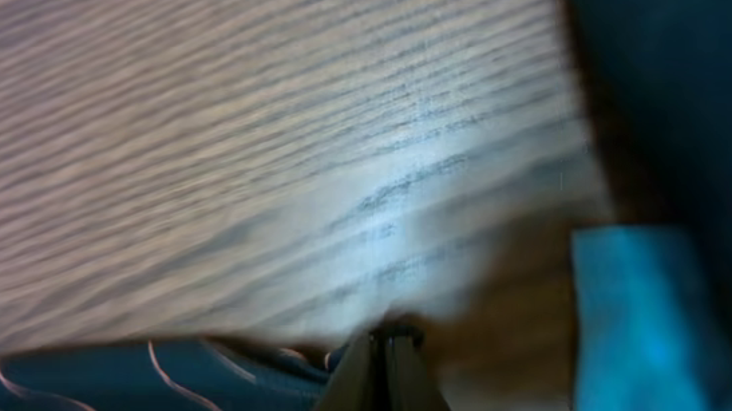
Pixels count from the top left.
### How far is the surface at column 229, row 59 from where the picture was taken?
The surface at column 229, row 59 sits about 125 millimetres away.

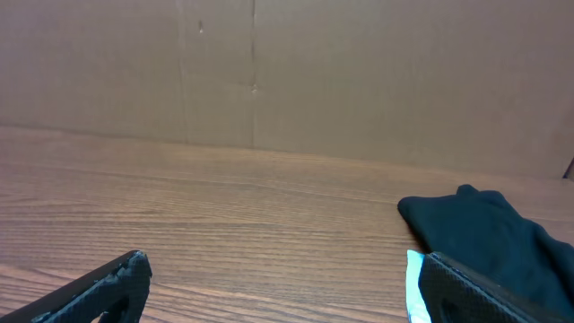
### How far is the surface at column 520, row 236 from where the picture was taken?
The surface at column 520, row 236 sits about 358 millimetres away.

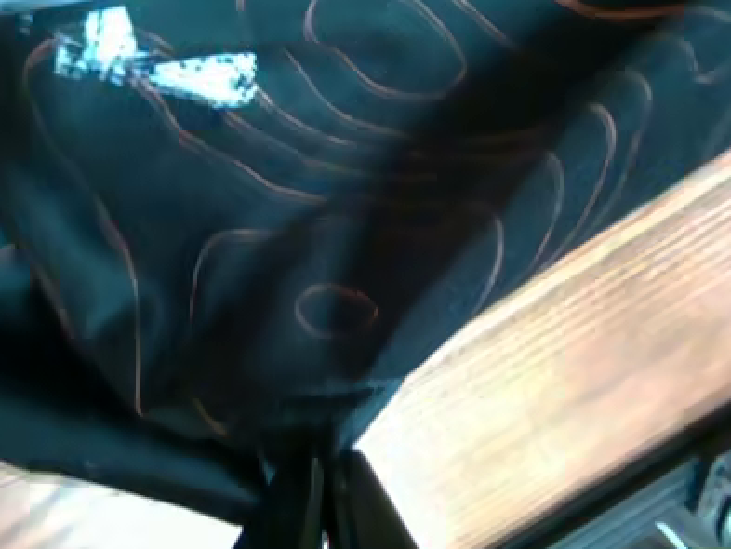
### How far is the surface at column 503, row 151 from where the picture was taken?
The surface at column 503, row 151 sits about 216 millimetres away.

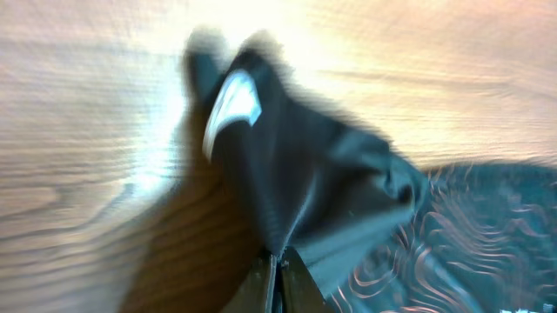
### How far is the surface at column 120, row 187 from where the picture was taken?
The surface at column 120, row 187 sits about 180 millimetres away.

